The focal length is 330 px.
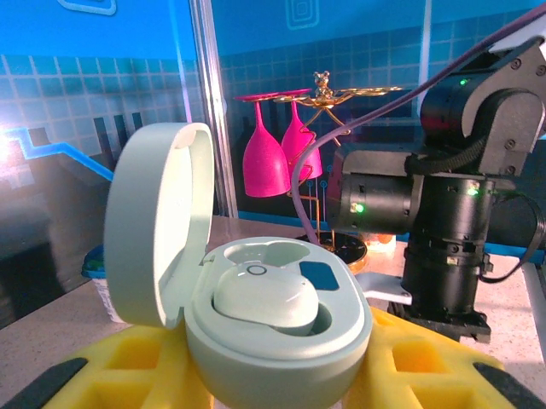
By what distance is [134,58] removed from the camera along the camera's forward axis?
679mm

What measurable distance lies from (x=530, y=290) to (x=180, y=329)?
62.2cm

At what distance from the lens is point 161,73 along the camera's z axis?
74.0 cm

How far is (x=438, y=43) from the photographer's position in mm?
593

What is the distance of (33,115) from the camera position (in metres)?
0.53

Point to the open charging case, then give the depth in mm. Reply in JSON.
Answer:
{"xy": [275, 367], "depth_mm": 53}

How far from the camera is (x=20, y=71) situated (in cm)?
51.4

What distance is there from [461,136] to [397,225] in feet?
0.25

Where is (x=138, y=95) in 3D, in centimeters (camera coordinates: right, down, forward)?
(-28.3, -23.0, 69.5)

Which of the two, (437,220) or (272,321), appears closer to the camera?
(272,321)

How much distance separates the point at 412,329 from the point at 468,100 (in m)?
0.20

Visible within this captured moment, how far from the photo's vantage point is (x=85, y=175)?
617 mm

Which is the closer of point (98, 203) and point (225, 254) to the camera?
point (225, 254)

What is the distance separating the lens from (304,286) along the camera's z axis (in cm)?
6.7

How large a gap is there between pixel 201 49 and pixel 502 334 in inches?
32.06

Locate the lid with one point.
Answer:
[158, 221]

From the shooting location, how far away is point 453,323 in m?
0.23

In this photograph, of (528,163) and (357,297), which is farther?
(528,163)

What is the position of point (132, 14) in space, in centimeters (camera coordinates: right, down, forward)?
(-28.4, -38.4, 66.6)
